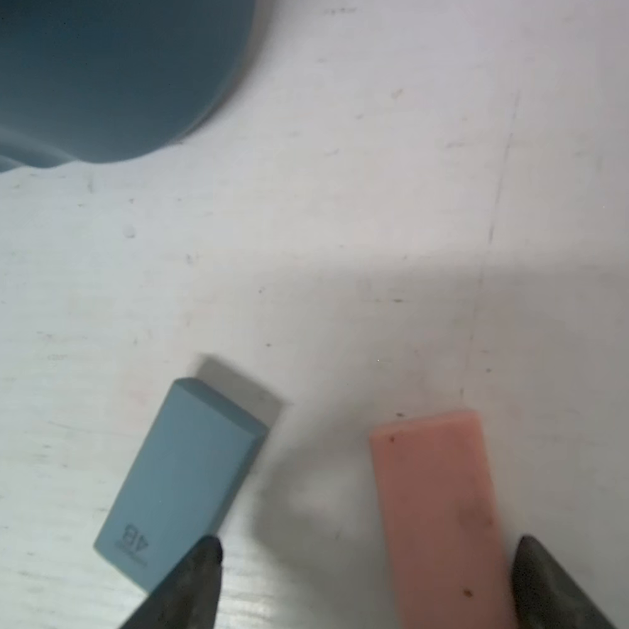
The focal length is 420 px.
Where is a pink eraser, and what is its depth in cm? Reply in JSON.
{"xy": [426, 453], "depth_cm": 8.8}
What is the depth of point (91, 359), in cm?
10.3
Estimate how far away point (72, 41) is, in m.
0.07
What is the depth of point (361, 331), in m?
0.09
